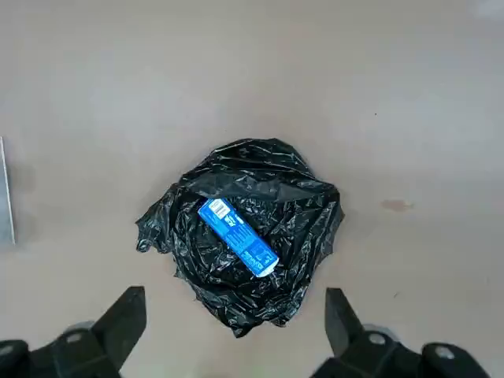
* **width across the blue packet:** 5.7 cm
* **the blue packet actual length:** 19.1 cm
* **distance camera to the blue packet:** 58.4 cm
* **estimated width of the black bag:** 33.2 cm
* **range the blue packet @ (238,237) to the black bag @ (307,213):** 15.3 cm
